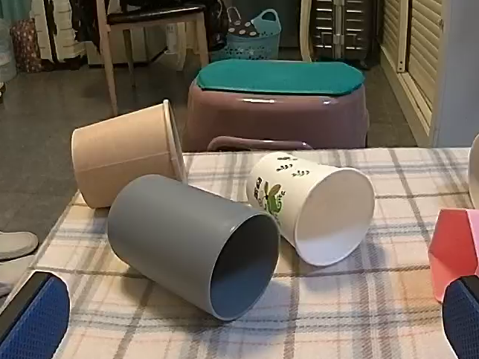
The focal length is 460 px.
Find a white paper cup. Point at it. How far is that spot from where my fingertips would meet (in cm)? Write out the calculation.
Where the fingertips would meet: pixel (254, 266), depth ~ 13.1 cm
White paper cup: pixel (323, 207), depth ~ 30.6 cm
Forward = object depth - fingertip depth = 30.6 - 13.1 = 17.5 cm
Right of the fingertips ~ 4.6 cm
Down from the fingertips ~ 0.6 cm
Distance = sqrt(forward**2 + right**2 + down**2) = sqrt(17.5**2 + 4.6**2 + 0.6**2) = 18.1 cm
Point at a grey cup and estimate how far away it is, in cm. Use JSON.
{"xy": [207, 247], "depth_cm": 25.1}
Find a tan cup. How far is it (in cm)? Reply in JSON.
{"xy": [129, 146], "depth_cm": 36.3}
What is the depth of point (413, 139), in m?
1.63
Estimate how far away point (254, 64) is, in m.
0.91
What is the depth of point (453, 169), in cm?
42.9
